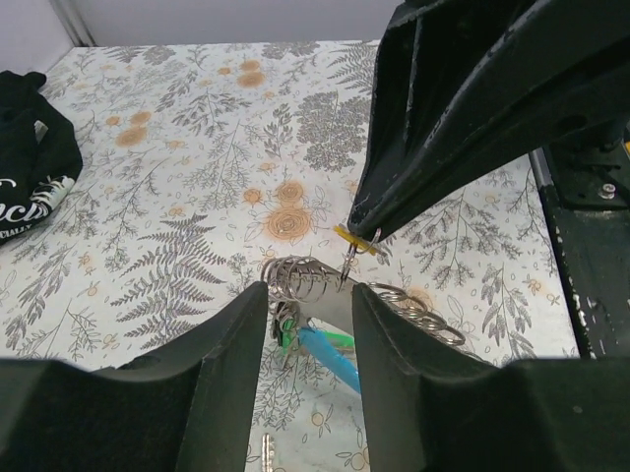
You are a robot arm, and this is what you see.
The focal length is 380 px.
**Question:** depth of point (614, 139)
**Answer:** 360mm from the camera.

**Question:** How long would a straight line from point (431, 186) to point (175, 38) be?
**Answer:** Close to 701mm.

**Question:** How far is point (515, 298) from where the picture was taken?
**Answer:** Roughly 297mm from the viewpoint.

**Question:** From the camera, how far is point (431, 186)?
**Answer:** 129mm from the camera.

